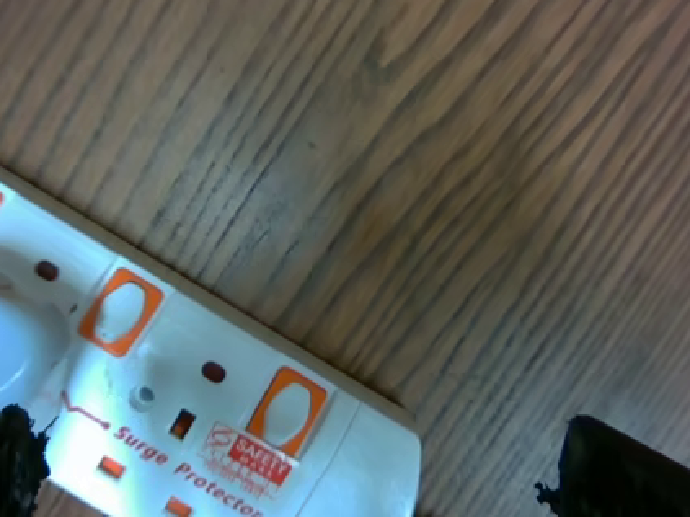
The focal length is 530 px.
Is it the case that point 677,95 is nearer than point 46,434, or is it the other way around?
point 46,434

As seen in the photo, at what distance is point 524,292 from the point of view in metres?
0.168

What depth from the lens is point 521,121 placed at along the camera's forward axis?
0.539 ft

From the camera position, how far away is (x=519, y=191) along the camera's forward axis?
0.166 m

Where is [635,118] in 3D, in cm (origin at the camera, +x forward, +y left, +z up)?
(16.5, -8.8, 4.3)

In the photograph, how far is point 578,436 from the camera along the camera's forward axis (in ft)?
0.310

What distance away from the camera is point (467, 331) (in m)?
0.169

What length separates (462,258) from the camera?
0.167 meters

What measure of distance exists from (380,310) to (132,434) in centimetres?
8.1

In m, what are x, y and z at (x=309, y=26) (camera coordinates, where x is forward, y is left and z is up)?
(0.161, 0.011, 0.072)

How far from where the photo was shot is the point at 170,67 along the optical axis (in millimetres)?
161

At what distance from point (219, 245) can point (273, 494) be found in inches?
2.93

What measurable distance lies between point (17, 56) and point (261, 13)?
8.0 centimetres

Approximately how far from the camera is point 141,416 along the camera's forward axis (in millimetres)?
143

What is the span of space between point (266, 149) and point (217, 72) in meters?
0.028

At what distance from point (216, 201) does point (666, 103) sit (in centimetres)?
14.1

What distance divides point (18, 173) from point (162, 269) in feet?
0.193

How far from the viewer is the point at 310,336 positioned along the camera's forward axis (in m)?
0.167

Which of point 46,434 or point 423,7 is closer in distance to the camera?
point 46,434

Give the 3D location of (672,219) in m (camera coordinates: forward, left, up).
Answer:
(0.167, -0.100, 0.012)
